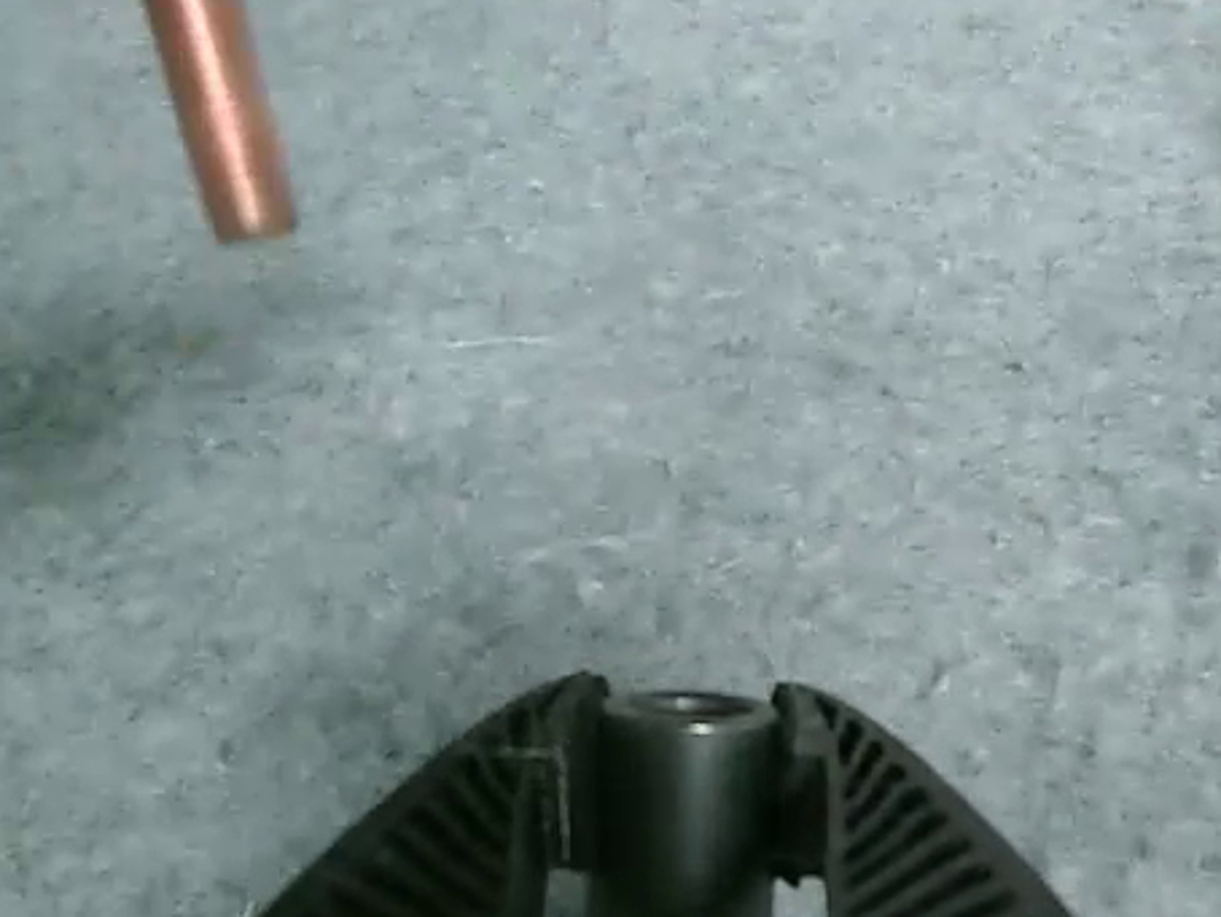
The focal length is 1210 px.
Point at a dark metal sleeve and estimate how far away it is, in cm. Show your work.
Position in the image: (681, 886)
Edge pixels: (589, 894), (771, 904)
Size in pixels = sqrt((771 - 589)^2 + (904 - 894)^2) = 182 px
Actual size: about 1.8 cm
Depth = focal length * actual size / size in pixels = 1210 * 1.8 / 182 = 12.0 cm
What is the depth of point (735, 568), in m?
0.250
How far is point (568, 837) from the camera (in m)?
0.114
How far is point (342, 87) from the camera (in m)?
0.384
